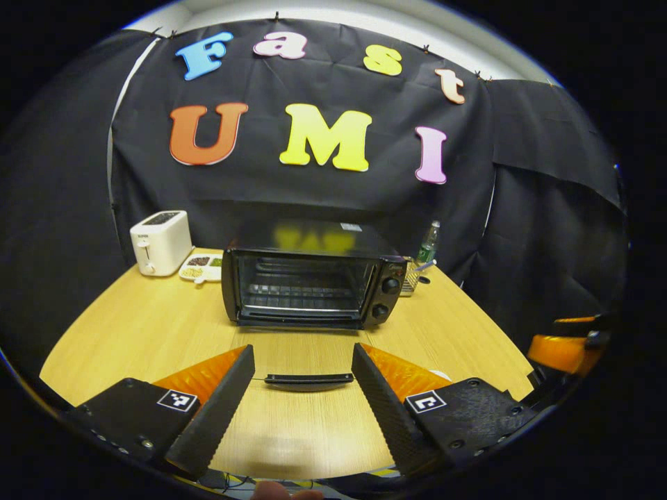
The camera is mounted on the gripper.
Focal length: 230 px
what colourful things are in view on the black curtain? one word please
letters

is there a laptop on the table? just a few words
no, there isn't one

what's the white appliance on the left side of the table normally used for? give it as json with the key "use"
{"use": "toasting bread"}

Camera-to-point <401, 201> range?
0.827 m.

